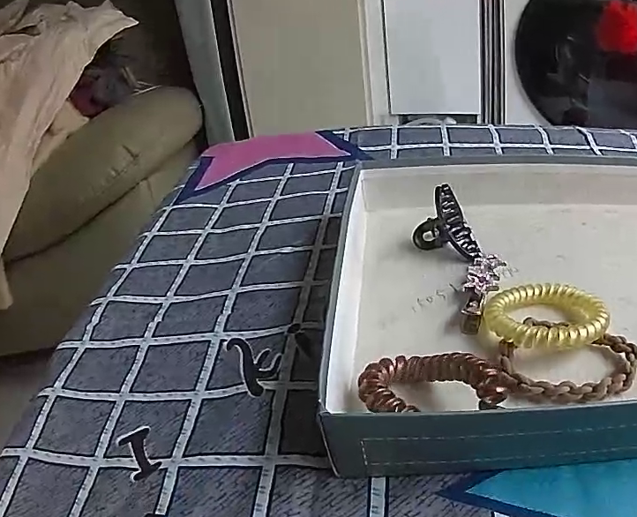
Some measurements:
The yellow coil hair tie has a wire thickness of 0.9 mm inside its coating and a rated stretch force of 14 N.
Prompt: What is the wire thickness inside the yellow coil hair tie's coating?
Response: The wire inside the yellow coil hair tie is 0.9 mm thick.

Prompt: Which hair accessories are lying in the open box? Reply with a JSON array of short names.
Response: ["black claw clip", "hair clip with sparkly flowers", "yellow coil hair tie", "brown coil hair tie", "brown braided hair tie"]

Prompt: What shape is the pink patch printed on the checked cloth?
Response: The pink patch looks like part of a star.

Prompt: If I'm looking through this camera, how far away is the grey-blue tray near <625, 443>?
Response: The grey-blue tray near <625, 443> sits about 16.2 cm away.

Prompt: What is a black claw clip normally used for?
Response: Holding hair in place

